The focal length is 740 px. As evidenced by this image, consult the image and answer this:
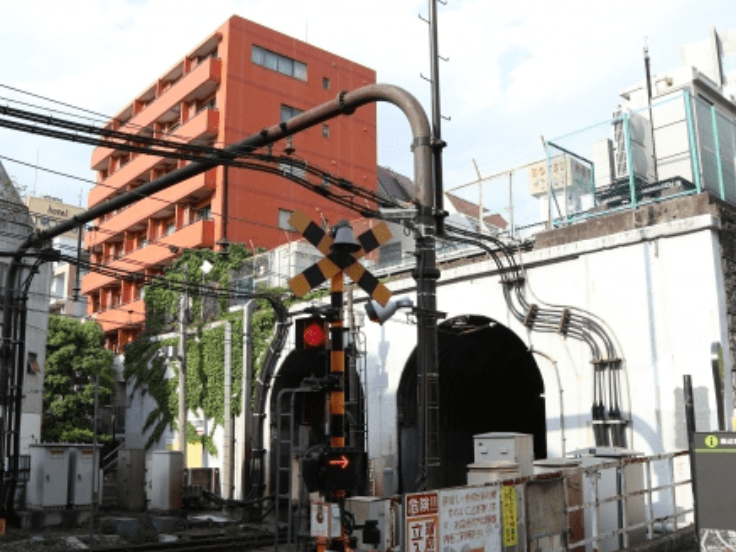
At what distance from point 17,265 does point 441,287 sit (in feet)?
38.2

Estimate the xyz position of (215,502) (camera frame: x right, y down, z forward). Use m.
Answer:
(-5.30, 7.85, 25.14)

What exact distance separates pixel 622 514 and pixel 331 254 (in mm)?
7893

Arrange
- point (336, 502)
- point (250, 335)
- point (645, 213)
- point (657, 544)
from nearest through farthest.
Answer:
point (336, 502) < point (657, 544) < point (645, 213) < point (250, 335)

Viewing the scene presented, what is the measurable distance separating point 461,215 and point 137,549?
13654 mm

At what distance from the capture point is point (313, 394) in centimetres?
812

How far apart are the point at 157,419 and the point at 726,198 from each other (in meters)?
24.7

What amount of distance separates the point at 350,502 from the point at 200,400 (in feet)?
75.7

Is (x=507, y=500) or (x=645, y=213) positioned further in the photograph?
(x=645, y=213)

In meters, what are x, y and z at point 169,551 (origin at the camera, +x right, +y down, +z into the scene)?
(-4.32, 6.00, 15.68)

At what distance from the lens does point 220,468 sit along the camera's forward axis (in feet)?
92.9

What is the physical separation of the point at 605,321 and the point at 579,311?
0.69 metres

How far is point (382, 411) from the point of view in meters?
23.2

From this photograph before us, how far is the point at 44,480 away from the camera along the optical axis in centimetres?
2011

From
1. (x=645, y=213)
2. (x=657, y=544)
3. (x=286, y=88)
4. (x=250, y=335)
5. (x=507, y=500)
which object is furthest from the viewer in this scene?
(x=286, y=88)

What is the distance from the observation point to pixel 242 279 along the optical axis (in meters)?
31.7

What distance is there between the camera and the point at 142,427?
111 ft

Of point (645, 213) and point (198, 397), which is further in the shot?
point (198, 397)

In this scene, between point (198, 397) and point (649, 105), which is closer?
point (649, 105)

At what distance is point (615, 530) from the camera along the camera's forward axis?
1221 centimetres

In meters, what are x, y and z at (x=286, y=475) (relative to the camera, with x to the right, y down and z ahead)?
(-2.52, 6.12, 22.44)

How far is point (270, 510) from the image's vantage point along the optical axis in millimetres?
24295

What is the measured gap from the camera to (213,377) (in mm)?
29755
